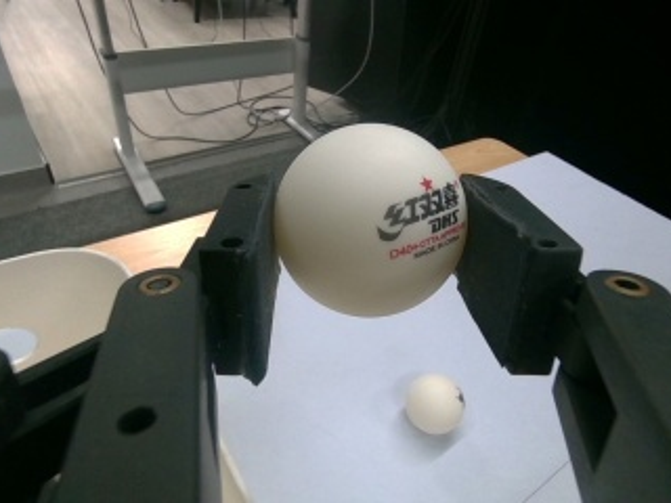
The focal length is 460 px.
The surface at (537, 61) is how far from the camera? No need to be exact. approx. 1.4 m
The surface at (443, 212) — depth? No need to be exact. approx. 0.1 m
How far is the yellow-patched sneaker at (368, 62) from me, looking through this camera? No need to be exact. not in frame
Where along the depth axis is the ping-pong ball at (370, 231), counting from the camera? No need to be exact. approx. 0.1 m
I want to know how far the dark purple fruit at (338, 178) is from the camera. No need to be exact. not in the image
